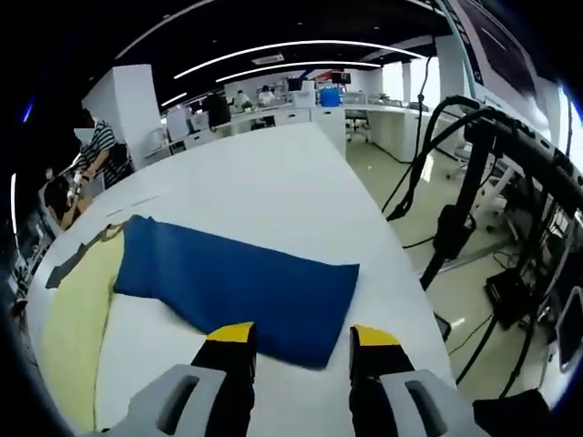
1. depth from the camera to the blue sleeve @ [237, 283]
Roughly 15.8 centimeters.
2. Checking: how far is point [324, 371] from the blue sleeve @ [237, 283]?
Roughly 10.2 centimeters.
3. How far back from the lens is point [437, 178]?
Roughly 191.5 centimeters.
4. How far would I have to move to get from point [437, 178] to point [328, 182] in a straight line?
Roughly 247.0 centimeters.
